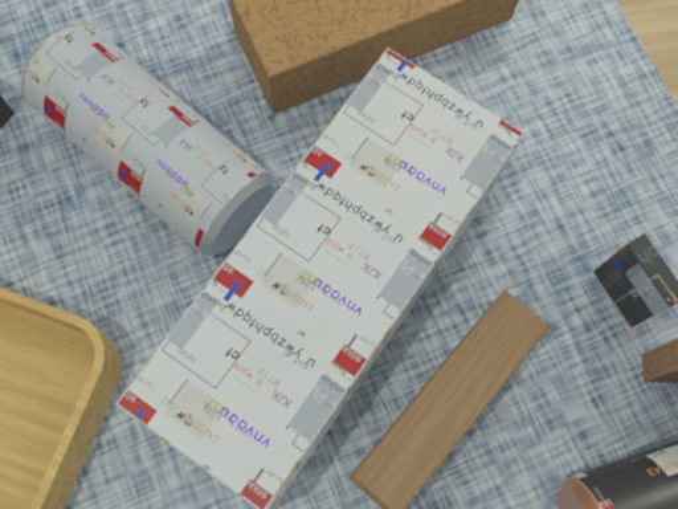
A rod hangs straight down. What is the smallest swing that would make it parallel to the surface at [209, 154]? 69 deg
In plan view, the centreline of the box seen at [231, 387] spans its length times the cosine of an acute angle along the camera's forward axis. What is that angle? 30 deg
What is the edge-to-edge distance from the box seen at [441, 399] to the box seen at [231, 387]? 2.1 cm
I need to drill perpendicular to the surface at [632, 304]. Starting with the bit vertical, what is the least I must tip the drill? 90 deg
